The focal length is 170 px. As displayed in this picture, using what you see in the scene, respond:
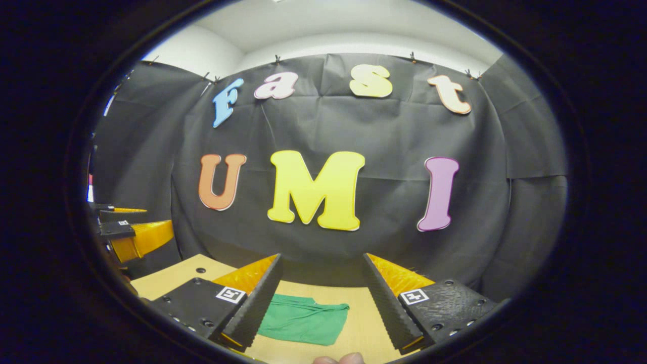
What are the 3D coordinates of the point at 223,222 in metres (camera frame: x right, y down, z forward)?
(-0.434, 0.124, 0.645)

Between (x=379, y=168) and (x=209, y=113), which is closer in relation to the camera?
(x=379, y=168)

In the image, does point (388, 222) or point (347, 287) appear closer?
point (388, 222)

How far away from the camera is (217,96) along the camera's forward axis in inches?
26.87

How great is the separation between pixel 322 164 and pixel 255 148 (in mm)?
307

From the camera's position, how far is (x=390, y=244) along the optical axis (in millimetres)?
509

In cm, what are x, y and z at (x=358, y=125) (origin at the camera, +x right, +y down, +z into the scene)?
(13.7, -29.7, 53.7)

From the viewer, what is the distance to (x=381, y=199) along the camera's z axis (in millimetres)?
508

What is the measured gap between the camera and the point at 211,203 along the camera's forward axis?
66.2cm

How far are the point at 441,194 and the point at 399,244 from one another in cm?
24.5

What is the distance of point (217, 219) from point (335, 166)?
0.59 m

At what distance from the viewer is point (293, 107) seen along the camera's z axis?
1.909 feet

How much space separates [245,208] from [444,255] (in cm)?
81.9

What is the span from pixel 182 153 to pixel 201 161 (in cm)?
26.1

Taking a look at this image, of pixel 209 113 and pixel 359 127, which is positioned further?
pixel 209 113

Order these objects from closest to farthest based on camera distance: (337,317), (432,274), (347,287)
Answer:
1. (337,317)
2. (432,274)
3. (347,287)

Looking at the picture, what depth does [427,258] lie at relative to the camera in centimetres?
49.1

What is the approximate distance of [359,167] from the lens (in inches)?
20.58

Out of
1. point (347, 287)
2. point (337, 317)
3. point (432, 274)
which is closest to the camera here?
point (337, 317)

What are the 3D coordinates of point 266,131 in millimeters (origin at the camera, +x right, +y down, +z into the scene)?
(-224, -308, 609)

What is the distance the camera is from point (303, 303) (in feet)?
1.65

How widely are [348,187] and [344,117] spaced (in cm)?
30.2

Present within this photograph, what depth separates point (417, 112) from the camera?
0.49 m
